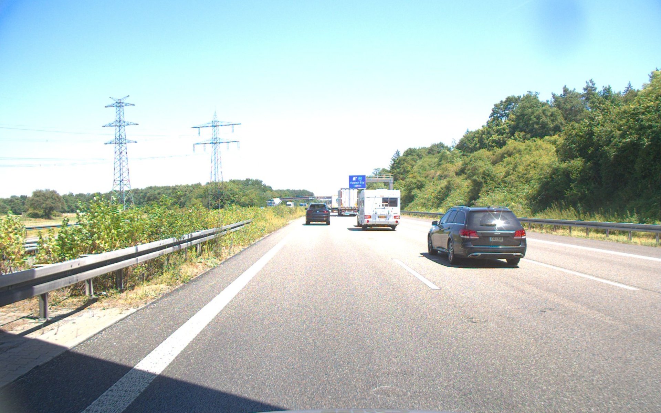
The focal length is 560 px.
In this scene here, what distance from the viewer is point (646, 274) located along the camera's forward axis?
12395mm

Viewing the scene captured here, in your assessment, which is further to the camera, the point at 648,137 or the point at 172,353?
the point at 648,137

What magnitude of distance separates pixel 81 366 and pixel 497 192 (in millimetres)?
53766

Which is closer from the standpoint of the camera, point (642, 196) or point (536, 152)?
point (642, 196)

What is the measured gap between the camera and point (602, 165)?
35358 mm

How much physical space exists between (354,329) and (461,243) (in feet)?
25.2

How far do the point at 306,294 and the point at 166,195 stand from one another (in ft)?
17.5

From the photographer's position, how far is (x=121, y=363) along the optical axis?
5.43 m

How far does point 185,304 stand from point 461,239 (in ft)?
24.7

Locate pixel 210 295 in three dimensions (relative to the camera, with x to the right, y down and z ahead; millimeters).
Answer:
(-2146, 1513, 9544)

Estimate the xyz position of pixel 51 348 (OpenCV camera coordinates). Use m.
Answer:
(-3.02, 1.47, 5.90)

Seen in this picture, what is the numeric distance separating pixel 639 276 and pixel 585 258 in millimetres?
3868

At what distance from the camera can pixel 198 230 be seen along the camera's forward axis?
17.2m

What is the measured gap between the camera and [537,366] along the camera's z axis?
536 centimetres

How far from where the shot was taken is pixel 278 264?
14473 millimetres

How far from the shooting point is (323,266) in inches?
555

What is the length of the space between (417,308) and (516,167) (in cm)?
5275

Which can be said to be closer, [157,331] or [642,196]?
[157,331]

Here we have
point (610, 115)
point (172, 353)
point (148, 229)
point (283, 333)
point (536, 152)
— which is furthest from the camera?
point (536, 152)

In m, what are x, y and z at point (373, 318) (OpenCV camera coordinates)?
(0.52, 1.54, 7.78)

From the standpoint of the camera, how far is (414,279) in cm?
1170

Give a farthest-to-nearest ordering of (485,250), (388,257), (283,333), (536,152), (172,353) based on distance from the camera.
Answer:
1. (536,152)
2. (388,257)
3. (485,250)
4. (283,333)
5. (172,353)

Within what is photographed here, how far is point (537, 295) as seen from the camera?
9.52 metres
